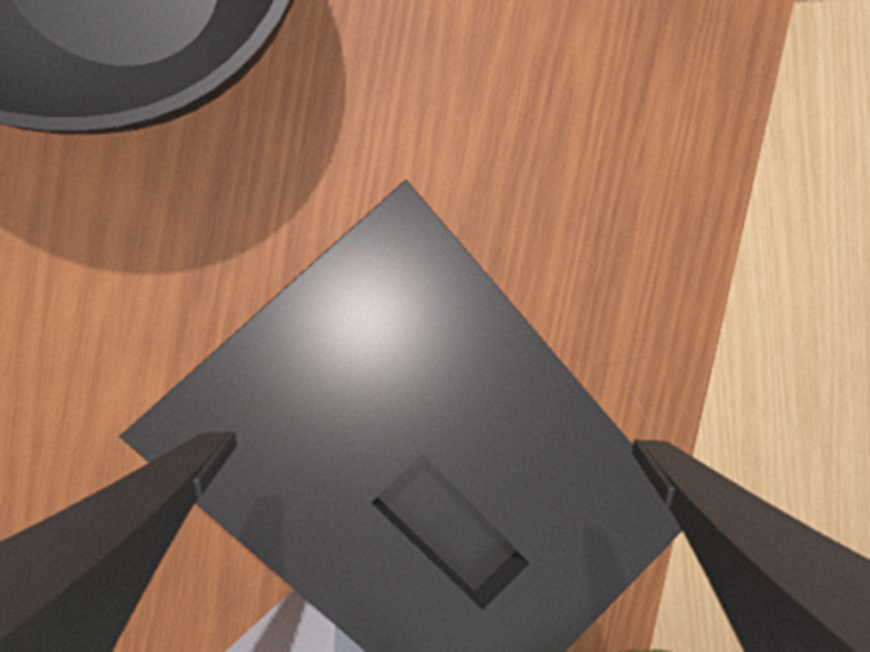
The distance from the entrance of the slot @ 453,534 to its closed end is 0.011 m.
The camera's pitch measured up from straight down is 11 degrees.
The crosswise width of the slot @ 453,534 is 0.024 m.
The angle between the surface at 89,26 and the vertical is 90 degrees.
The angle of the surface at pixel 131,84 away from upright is 53 degrees.
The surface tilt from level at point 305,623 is 90 degrees.
